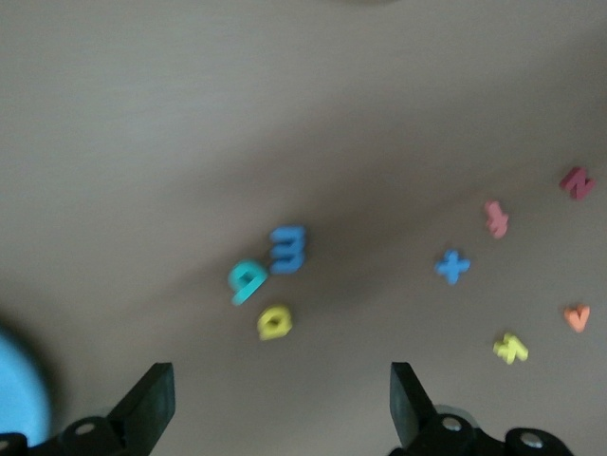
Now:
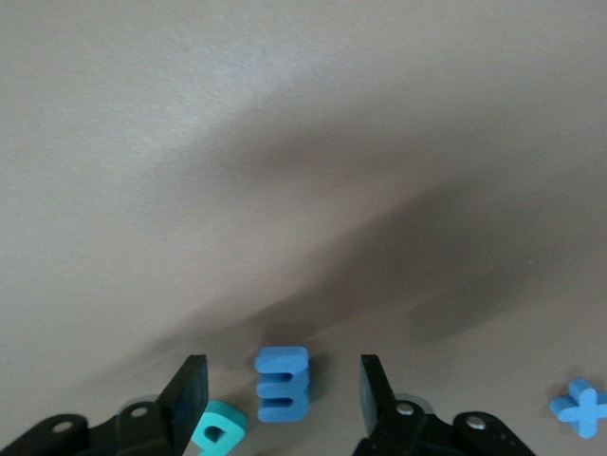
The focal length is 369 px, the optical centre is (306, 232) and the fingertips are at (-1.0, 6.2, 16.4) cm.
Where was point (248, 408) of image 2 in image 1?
[265, 265]
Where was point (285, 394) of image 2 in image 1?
[288, 255]
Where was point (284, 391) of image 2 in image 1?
[287, 253]
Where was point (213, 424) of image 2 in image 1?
[247, 271]
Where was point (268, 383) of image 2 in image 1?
[277, 249]
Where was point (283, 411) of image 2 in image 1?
[286, 266]
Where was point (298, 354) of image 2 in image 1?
[297, 229]
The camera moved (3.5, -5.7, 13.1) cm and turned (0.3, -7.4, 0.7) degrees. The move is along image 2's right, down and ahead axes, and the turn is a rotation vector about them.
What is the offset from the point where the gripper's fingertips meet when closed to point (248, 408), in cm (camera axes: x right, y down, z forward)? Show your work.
Match in image 1: (265, 265)
Lens distortion: small
Corrected for the turn = (265, 265) rotated by (-0.3, 7.4, -0.7) degrees = (313, 267)
Shift in y = 267 - 408 = -141 px
Pixels from centre = 267 - 232 = 35 px
Depth = (focal length * move down - pixels from centre * move ahead) / shift = (369 * (-5.7) - 35 * 13.1) / (-141) = (-2103.3 - 458.5) / (-141) = -2561.8 / (-141) = 18.2 cm
Right of the camera = (x - centre x) * depth / focal length = (248 - 306) * 18.2 / 369 = -2.9 cm
Down from the camera = (y - centre y) * depth / focal length = (408 - 232) * 18.2 / 369 = 8.7 cm
From the fingertips = (right, down, depth) - fingertips = (-2.9, 8.7, 18.2) - (-1.0, 6.2, 16.4) = (-1.9, 2.5, 1.8) cm
Between the fingers? no
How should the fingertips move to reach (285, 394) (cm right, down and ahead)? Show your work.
Match in image 1: (288, 255)
Lens distortion: small
Corrected for the turn = (288, 255) rotated by (-0.3, 7.4, -0.7) degrees = (336, 257)
Shift in y = 257 - 394 = -137 px
Pixels from centre = 257 - 232 = 25 px
Depth = (focal length * move down - pixels from centre * move ahead) / shift = (369 * (-5.7) - 25 * 13.1) / (-137) = (-2103.3 - 327.5) / (-137) = -2430.8 / (-137) = 17.7 cm
Right of the camera = (x - centre x) * depth / focal length = (285 - 306) * 17.7 / 369 = -1.0 cm
Down from the camera = (y - centre y) * depth / focal length = (394 - 232) * 17.7 / 369 = 7.8 cm
From the fingertips = (right, down, depth) - fingertips = (-1.0, 7.8, 17.7) - (-1.0, 6.2, 16.4) = (0.0, 1.6, 1.3) cm
Between the fingers? maybe
